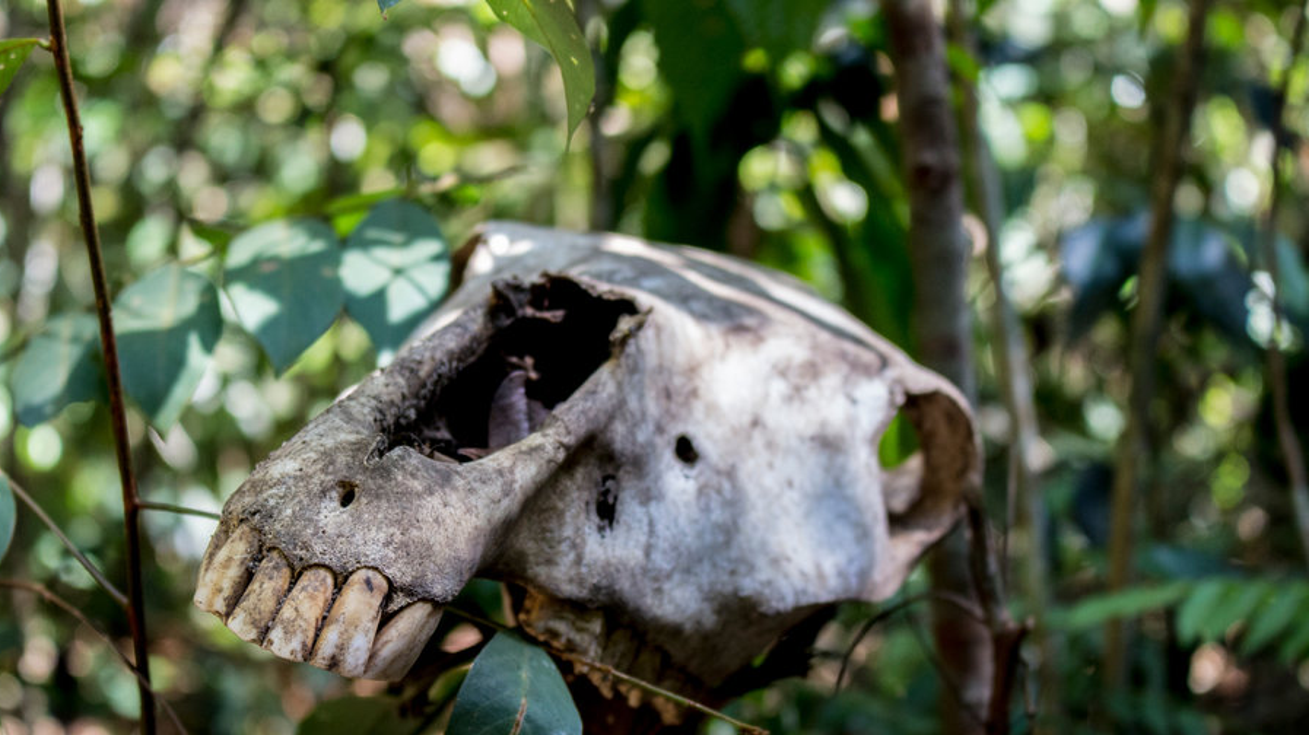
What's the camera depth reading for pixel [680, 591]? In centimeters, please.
55.7

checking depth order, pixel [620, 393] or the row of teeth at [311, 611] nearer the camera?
row of teeth at [311, 611]

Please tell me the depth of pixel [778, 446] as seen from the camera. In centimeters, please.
60.4

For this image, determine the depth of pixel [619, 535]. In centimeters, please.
54.5

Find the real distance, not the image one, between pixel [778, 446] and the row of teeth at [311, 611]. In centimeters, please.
22.3

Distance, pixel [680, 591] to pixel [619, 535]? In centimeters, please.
3.2

